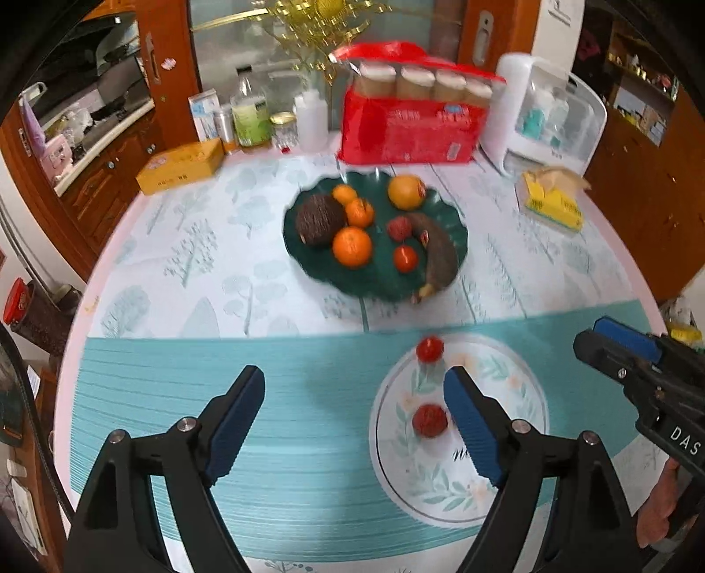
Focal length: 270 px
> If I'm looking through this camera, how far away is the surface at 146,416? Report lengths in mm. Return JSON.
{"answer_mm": 212}
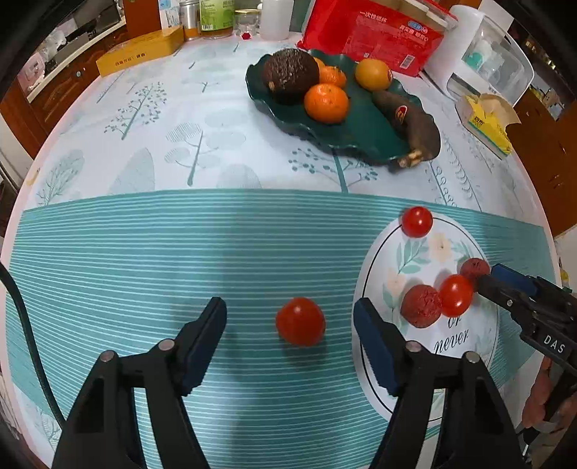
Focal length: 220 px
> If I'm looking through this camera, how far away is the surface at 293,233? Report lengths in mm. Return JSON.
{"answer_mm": 159}
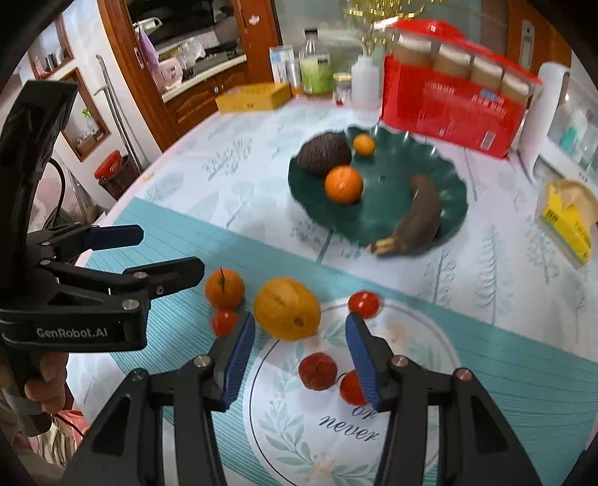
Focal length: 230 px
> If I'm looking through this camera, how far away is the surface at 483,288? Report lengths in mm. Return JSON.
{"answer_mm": 193}
